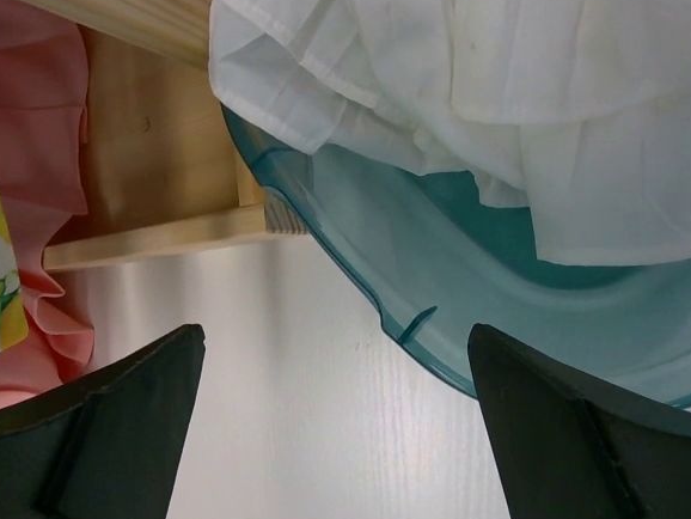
The depth of the point at <481, 426> exceeds that of the point at <142, 469> by 15cm.
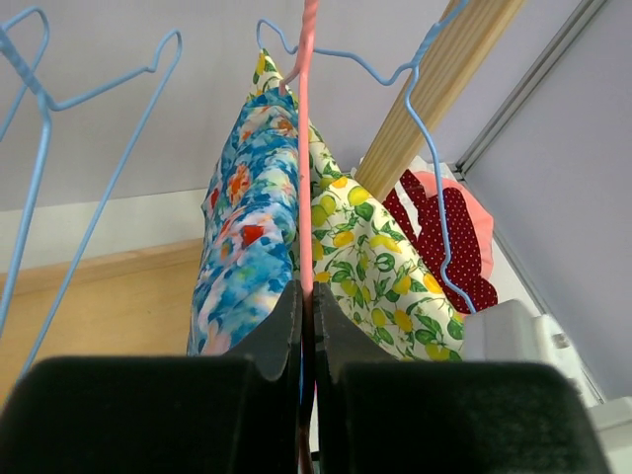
The depth of the point at <187, 205> exceeds that of the point at <274, 282> by 52cm.
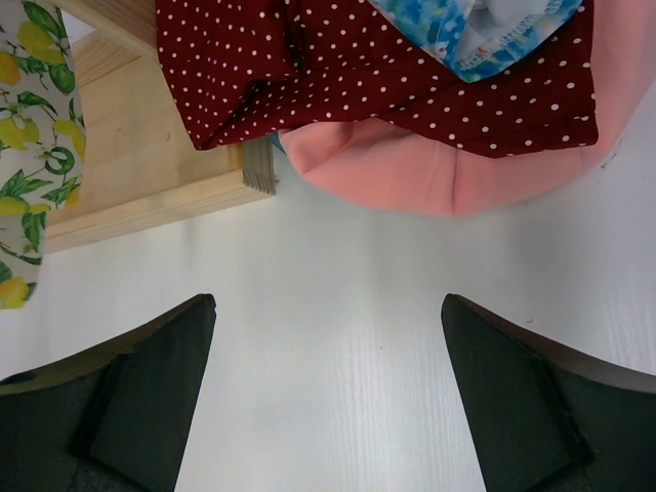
The depth of the point at <442, 420> exceeds that of the point at <636, 273> by 5cm.
